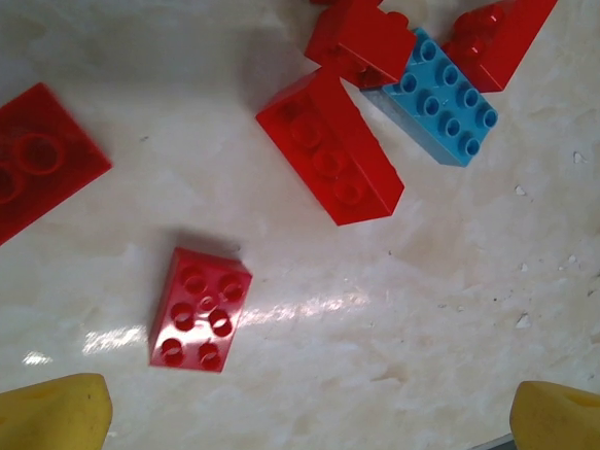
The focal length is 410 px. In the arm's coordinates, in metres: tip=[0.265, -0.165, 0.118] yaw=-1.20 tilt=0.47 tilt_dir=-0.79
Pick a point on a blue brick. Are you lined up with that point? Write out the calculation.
Blue brick: at (434, 103)
Going straight down, the gripper lands at: (224, 283)
Offset right in the image ~ 0.098 m
Offset up in the image ~ 0.073 m
Image right, in the arm's axes = (cos(yaw), sin(yaw)) = (cos(-1.20), sin(-1.20)) = (0.362, -0.932)
Image up, in the arm's axes = (-sin(yaw), cos(yaw)) = (0.932, 0.362)
Move = offset right * image right + offset up * image up = 0.098 * (0.362, -0.932) + 0.073 * (0.932, 0.362) = (0.104, -0.065) m
New position = tip + move = (0.265, -0.165) + (0.104, -0.065) = (0.369, -0.230) m
Distance to move = sqrt(0.104**2 + (-0.065)**2) = 0.123 m
Lined up (within 0.02 m)? 0.123 >= 0.02, so no
